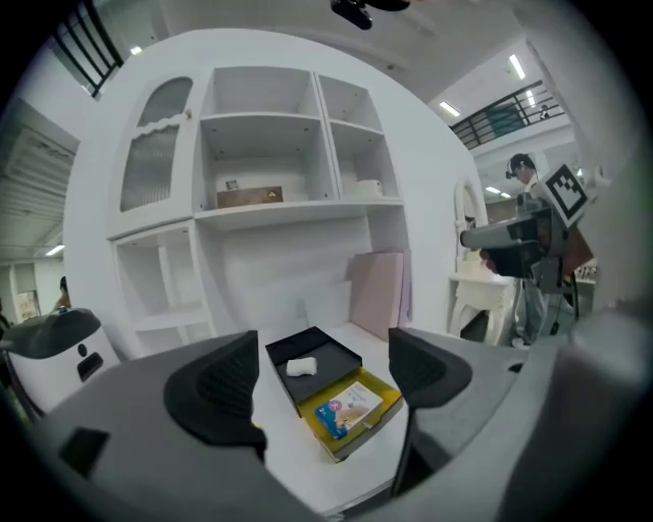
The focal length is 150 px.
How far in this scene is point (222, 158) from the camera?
514mm

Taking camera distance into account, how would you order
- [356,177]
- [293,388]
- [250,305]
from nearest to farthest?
[293,388], [250,305], [356,177]

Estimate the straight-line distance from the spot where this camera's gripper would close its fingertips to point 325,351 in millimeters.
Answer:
404

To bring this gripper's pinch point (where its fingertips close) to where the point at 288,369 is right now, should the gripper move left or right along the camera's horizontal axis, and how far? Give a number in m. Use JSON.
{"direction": "left", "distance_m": 0.103}

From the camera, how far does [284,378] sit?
334 millimetres

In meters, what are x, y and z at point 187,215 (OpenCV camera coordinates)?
(-0.336, -0.105, 0.292)

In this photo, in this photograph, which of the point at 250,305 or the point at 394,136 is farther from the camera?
the point at 394,136

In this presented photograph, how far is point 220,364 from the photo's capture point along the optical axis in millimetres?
47

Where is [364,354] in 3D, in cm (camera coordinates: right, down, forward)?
(13.3, 32.8, 46.8)

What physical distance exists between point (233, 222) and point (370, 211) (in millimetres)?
544

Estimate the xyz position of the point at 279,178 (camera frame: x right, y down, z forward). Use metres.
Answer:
(-0.206, -0.354, 0.621)

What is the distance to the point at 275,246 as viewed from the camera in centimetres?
65.2

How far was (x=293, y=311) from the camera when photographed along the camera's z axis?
682 millimetres

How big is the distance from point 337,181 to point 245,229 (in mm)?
423

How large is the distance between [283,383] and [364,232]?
0.736 meters

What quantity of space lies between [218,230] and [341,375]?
0.617 metres

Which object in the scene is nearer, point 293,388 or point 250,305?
point 293,388

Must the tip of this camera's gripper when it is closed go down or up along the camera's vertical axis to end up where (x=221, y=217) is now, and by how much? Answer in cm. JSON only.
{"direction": "up", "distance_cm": 16.6}

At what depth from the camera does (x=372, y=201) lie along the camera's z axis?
1.643ft

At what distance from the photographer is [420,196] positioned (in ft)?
3.089

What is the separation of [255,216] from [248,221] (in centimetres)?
6.6

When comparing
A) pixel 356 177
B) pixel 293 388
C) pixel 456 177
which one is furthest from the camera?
pixel 456 177

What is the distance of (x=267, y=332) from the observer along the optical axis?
60.1 centimetres

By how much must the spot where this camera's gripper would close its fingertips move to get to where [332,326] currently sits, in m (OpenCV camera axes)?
(0.022, 0.267, 0.577)

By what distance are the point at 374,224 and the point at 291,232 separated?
414 mm

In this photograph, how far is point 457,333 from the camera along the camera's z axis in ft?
3.351

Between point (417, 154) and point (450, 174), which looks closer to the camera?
point (417, 154)
